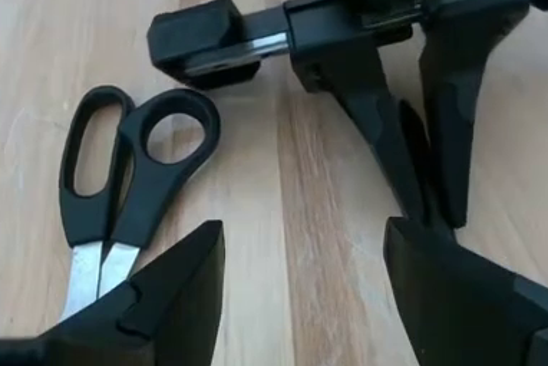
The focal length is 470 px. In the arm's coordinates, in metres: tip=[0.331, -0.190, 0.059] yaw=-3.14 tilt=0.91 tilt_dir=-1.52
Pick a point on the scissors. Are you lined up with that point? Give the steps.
Scissors: pixel (102, 227)
Going straight down, the gripper lands at: (298, 305)
Error right in the picture ≈ -0.076 m
Error up in the picture ≈ 0.030 m
Picture right, in the arm's axes = (cos(yaw), sin(yaw)) = (cos(-3.14), sin(-3.14)) = (-1.000, -0.002)
Picture up, in the arm's axes = (-sin(yaw), cos(yaw)) = (0.002, -1.000)
Move = error right × picture right + error up × picture up = -0.076 × (-1.000, -0.002) + 0.030 × (0.002, -1.000) = (0.076, -0.030) m
New position = tip + move = (0.331, -0.190) + (0.076, -0.030) = (0.407, -0.220) m
Length of the move = √(0.076² + (-0.030)²) = 0.082 m
Lined up (within 0.02 m)? 0.082 ≥ 0.02, so no
